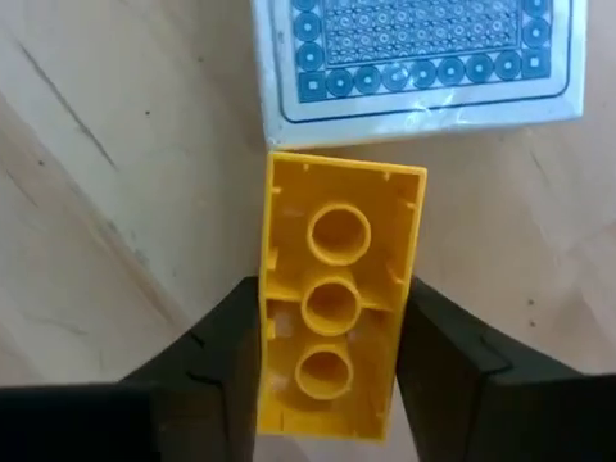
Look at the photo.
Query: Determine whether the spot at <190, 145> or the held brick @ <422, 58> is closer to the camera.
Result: the held brick @ <422, 58>
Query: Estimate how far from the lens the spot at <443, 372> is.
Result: around 72mm
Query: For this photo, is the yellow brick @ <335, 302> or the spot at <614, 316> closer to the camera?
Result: the yellow brick @ <335, 302>
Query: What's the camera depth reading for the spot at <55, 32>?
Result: around 97mm
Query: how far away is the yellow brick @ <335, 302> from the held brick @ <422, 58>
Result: around 55mm
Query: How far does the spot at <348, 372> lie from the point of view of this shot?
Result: around 97mm
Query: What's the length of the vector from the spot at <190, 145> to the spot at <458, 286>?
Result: around 80mm
